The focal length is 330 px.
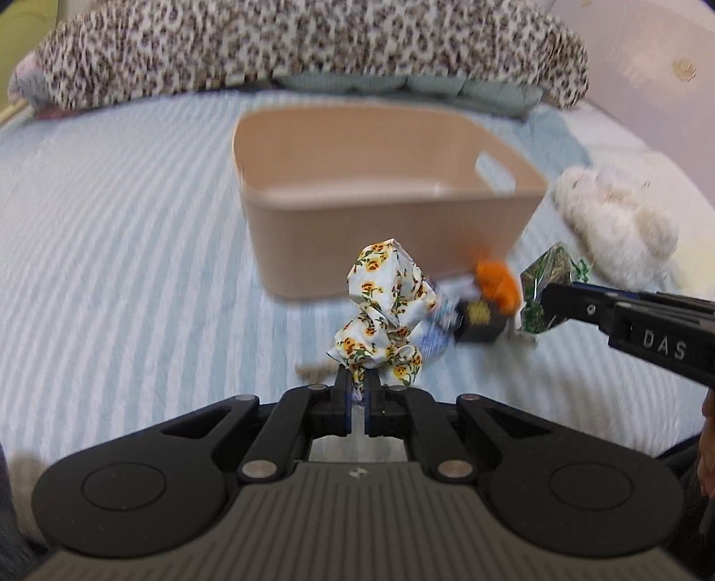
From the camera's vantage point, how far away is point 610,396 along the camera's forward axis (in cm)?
27.3

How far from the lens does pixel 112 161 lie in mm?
389

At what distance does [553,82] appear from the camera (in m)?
0.664

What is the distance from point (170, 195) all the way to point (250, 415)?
1.210ft

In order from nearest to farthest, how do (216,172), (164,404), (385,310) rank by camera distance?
(385,310) → (164,404) → (216,172)

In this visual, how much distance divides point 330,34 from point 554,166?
0.548 meters

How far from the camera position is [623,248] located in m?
0.333

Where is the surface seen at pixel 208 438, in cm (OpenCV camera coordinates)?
(-3.5, 3.5, 6.7)

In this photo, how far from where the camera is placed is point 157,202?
34.1 centimetres

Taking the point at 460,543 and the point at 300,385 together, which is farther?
the point at 300,385

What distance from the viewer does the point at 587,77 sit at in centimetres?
61.7

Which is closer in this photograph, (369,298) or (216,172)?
(369,298)

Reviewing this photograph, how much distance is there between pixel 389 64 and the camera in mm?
591

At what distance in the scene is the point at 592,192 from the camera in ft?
1.287

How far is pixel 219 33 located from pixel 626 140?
3.568 feet

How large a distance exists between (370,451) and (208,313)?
176mm

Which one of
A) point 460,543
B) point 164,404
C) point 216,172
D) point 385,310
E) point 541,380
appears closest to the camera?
point 460,543

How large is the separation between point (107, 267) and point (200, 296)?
0.404 ft

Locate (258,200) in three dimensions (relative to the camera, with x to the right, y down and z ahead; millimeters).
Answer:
(-65, -59, 205)

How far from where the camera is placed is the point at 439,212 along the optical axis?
24.4 cm

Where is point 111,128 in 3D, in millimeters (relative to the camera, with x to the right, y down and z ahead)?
(-487, -322, 464)

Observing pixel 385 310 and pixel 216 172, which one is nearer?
pixel 385 310

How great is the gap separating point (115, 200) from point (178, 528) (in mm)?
438
